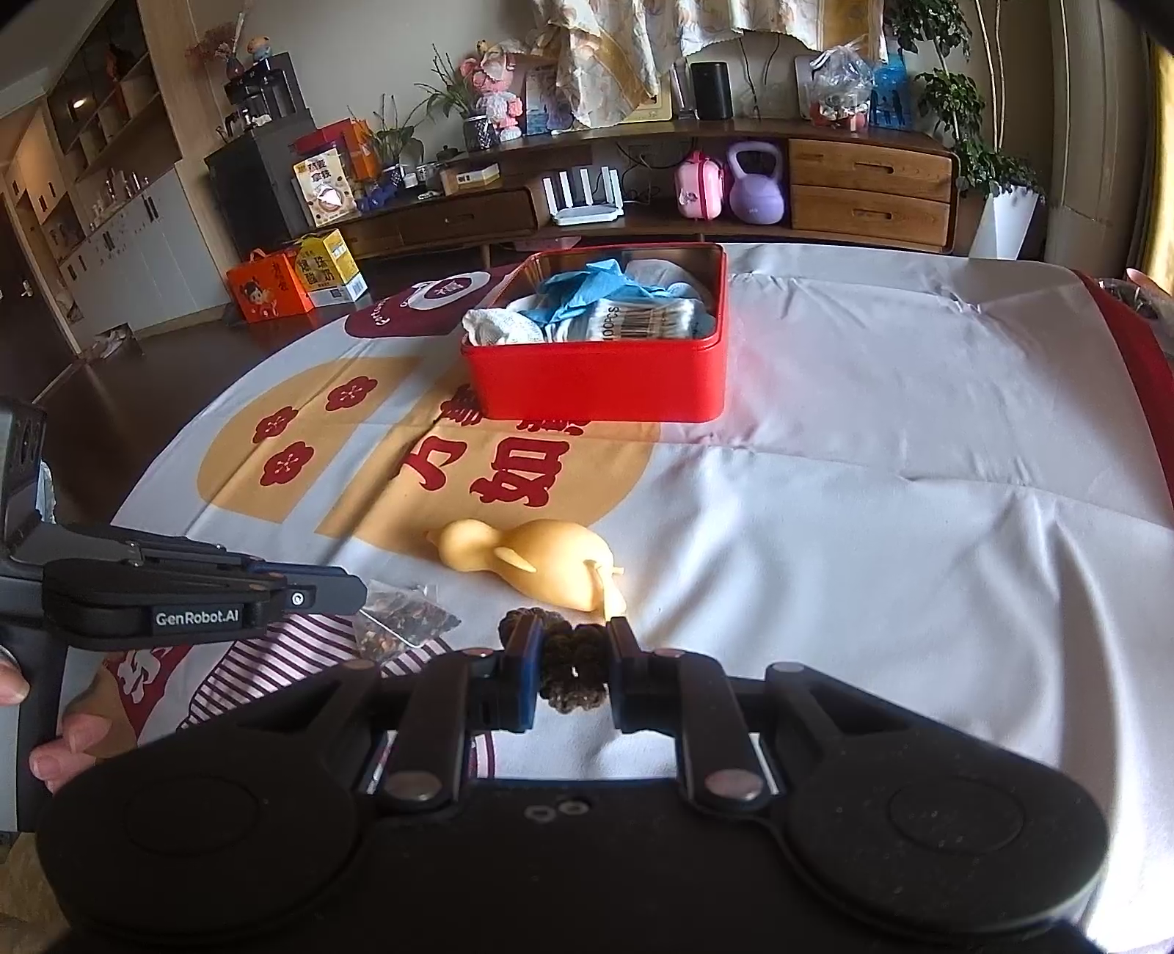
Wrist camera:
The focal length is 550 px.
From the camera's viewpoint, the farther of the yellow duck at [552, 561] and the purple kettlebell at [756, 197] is the purple kettlebell.
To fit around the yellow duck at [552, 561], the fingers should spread 4 cm.
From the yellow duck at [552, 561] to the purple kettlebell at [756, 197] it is 158 cm.
